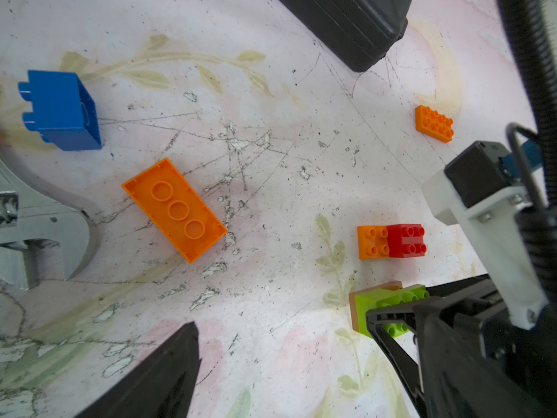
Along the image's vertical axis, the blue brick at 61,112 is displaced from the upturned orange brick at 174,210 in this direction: up.
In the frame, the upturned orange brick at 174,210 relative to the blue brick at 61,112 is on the right.
